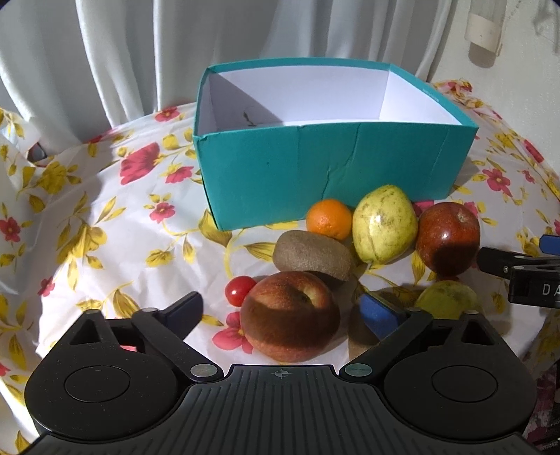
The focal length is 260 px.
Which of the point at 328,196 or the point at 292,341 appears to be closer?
the point at 292,341

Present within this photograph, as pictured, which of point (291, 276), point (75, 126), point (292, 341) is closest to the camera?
point (292, 341)

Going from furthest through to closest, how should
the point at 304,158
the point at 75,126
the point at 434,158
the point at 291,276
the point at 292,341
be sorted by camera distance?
the point at 75,126 > the point at 434,158 > the point at 304,158 > the point at 291,276 > the point at 292,341

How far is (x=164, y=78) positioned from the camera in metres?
0.359

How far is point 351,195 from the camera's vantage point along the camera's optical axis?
0.822 ft

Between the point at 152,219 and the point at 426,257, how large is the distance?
0.282 m

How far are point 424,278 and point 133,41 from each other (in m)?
0.521

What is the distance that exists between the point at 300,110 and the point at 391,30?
1.189 feet

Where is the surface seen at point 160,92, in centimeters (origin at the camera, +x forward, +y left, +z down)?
(37.7, 20.9, -24.2)

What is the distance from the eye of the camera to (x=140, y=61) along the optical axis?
32.5 cm

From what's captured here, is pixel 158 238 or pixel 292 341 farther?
pixel 158 238

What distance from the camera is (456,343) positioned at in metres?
0.066

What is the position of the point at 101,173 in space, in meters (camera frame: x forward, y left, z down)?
(0.323, 0.270, -0.088)

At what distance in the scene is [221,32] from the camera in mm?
346

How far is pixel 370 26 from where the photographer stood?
41.5 centimetres

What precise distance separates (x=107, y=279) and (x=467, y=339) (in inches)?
11.06

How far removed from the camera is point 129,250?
0.241m

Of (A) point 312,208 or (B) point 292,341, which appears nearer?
(B) point 292,341

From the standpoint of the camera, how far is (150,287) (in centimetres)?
21.5

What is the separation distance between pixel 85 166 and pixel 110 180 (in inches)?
3.89

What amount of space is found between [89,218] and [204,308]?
20.8 centimetres

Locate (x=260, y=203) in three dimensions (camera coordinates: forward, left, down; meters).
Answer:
(0.236, 0.018, -0.025)

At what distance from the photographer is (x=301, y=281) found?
16.9 centimetres
